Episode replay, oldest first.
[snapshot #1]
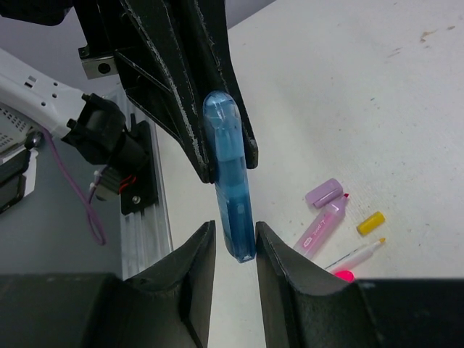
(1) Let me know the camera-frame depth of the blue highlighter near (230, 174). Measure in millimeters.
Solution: 106 millimetres
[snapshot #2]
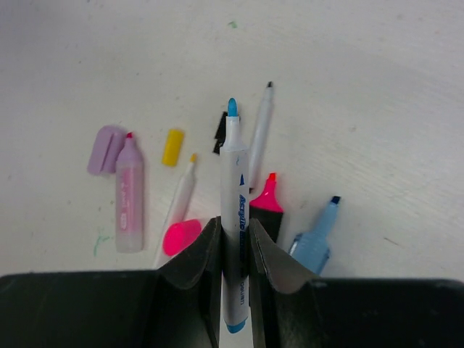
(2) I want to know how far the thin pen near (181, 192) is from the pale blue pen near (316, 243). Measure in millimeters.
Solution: 111 millimetres
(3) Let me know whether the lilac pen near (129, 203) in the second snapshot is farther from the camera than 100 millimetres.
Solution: Yes
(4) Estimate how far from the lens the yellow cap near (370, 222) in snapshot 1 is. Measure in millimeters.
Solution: 317 millimetres
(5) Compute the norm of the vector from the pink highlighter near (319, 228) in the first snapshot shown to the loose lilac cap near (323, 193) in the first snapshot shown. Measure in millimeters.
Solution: 44 millimetres
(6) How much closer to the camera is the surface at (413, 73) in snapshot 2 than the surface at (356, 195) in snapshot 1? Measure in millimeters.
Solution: 150 millimetres
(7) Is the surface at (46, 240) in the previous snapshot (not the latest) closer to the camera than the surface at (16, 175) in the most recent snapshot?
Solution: No
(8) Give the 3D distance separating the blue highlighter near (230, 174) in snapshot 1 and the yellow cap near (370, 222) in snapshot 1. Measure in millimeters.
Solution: 265 millimetres
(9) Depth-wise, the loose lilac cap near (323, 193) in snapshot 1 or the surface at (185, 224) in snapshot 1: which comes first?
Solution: The loose lilac cap near (323, 193) in snapshot 1
